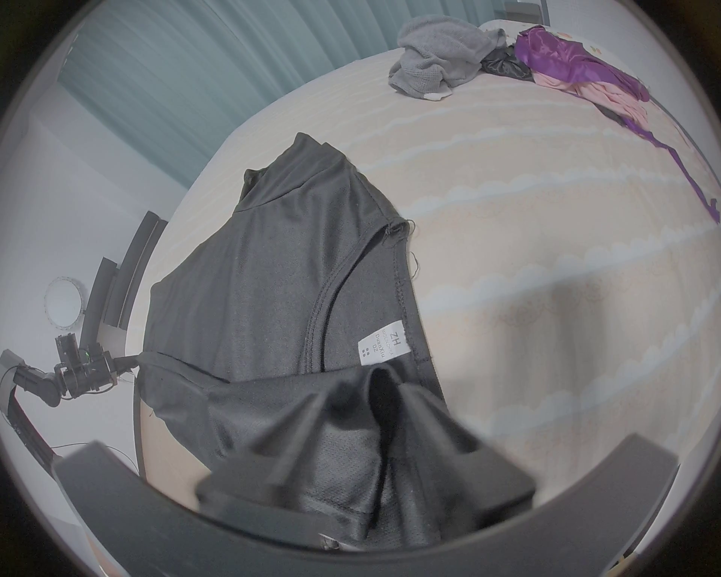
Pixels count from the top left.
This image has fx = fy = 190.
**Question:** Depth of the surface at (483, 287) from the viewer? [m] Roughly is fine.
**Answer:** Approx. 0.11 m.

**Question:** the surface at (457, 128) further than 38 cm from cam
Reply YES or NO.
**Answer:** NO.

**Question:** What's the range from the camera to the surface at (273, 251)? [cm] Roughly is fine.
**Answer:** Approx. 18 cm.

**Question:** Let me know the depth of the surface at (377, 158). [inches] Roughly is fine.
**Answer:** Approx. 7 in.

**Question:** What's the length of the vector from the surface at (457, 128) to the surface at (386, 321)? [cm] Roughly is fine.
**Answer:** Approx. 22 cm.

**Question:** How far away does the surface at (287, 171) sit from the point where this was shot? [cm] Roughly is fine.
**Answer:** Approx. 23 cm.

